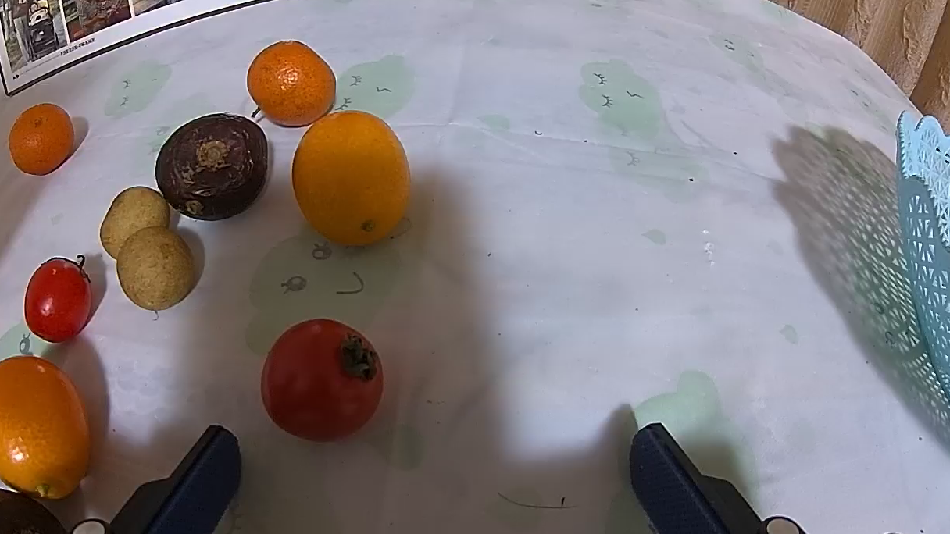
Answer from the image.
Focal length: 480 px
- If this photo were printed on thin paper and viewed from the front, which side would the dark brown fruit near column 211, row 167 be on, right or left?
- Left.
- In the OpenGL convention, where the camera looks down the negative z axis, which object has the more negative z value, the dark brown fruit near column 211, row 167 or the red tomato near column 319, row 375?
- The dark brown fruit.
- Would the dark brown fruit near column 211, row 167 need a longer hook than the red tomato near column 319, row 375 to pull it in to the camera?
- Yes.
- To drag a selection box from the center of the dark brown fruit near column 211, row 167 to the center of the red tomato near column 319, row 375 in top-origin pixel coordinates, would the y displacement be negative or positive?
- Positive.
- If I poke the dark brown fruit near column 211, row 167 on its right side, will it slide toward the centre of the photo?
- No.
